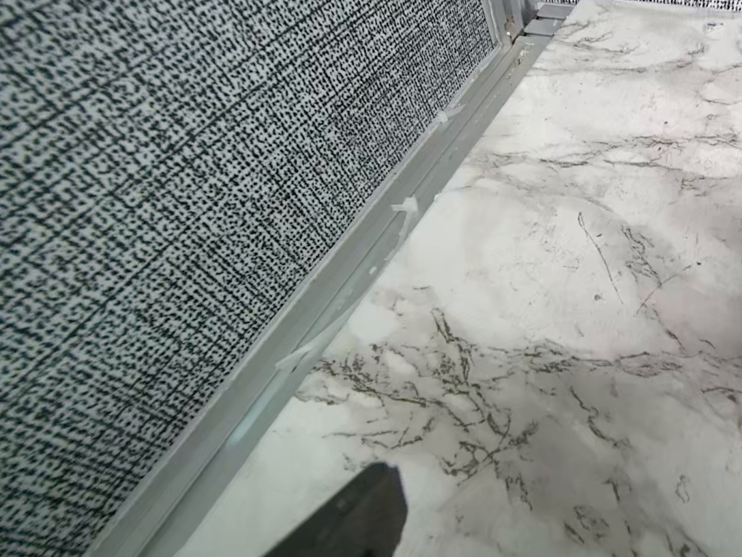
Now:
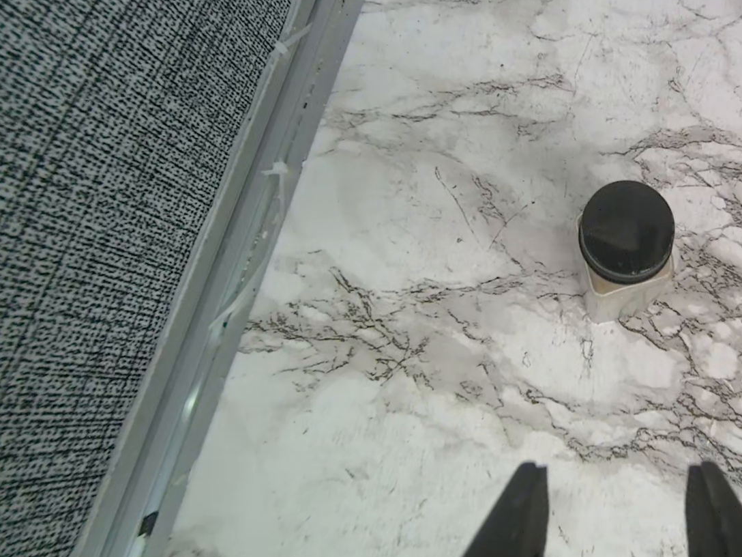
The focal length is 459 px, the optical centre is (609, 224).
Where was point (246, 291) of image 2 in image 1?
[331, 327]
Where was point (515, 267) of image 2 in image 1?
[670, 343]
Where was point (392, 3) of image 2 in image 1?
[557, 70]
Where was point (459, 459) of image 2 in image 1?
out of view
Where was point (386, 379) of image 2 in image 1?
[466, 477]
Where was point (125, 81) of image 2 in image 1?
[298, 97]
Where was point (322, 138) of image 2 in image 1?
[462, 174]
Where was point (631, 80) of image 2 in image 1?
out of view
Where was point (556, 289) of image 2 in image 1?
[731, 382]
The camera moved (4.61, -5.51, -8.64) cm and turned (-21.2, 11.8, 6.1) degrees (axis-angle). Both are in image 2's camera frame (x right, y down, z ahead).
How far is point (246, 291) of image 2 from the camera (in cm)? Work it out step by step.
Match in image 1: (331, 327)
Lens distortion: small
With the camera's turn undone = (331, 327) rotated by (21.2, -11.8, -6.1) degrees = (198, 196)
Shift in y = 196 - 291 = -95 px
Pixels from centre = 196 - 224 = -28 px
Depth = (focal length × move down - pixels from centre × move ahead) / shift = (459 × (-5.51) - (-28) × (-8.64)) / (-95) = (-2529.09 - 241.92) / (-95) = -2771.01 / (-95) = 29.2 cm
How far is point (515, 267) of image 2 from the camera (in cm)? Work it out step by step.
Match in image 1: (670, 343)
Lens distortion: small, but non-square pixels can throw off triangulation
Depth by eye ≈ 29.6 cm
